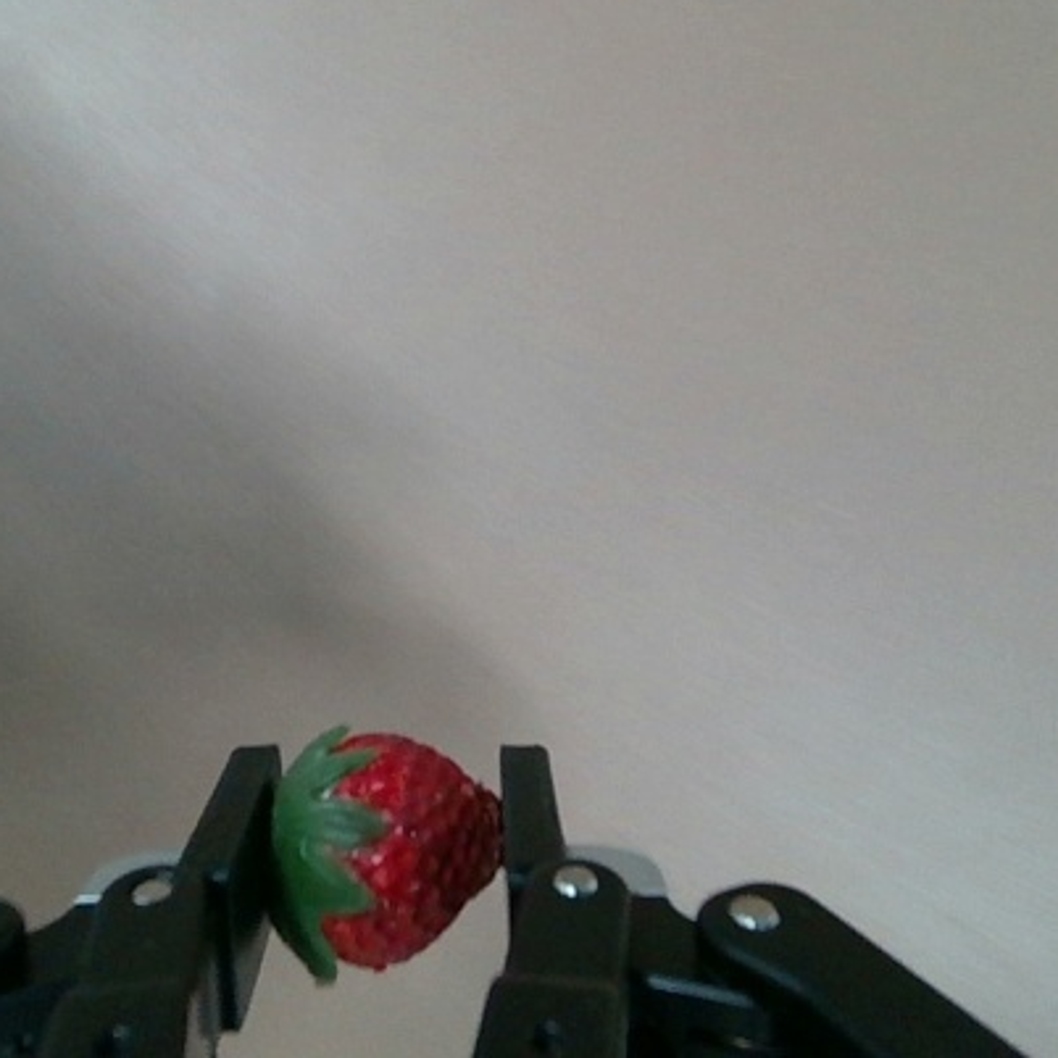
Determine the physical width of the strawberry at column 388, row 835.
I'd say 0.031 m.
